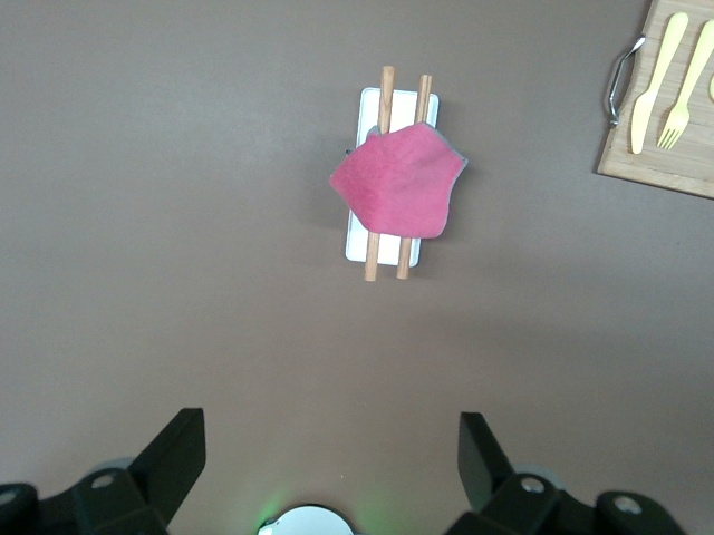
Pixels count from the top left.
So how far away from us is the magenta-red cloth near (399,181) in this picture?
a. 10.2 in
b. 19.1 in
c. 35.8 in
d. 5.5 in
b.
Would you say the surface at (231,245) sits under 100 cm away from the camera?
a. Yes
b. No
a.
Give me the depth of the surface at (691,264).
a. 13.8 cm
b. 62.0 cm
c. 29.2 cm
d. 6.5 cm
b.
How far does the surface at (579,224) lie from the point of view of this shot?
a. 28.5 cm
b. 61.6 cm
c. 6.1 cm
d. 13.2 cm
b.
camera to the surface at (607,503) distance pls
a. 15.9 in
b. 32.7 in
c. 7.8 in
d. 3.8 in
d.
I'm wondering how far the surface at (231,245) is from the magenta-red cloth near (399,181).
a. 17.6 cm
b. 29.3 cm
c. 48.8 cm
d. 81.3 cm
b.
